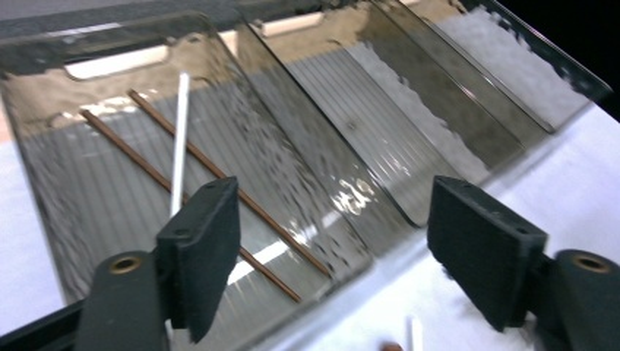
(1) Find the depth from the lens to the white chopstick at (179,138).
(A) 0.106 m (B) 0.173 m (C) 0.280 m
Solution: (C) 0.280 m
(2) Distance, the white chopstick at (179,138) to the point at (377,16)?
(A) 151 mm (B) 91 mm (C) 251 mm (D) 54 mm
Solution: (C) 251 mm
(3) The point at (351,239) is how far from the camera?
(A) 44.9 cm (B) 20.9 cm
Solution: (B) 20.9 cm
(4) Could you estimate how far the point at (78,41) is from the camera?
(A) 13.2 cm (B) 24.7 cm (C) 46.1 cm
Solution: (B) 24.7 cm
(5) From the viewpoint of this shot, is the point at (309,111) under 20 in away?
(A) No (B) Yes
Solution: (B) Yes
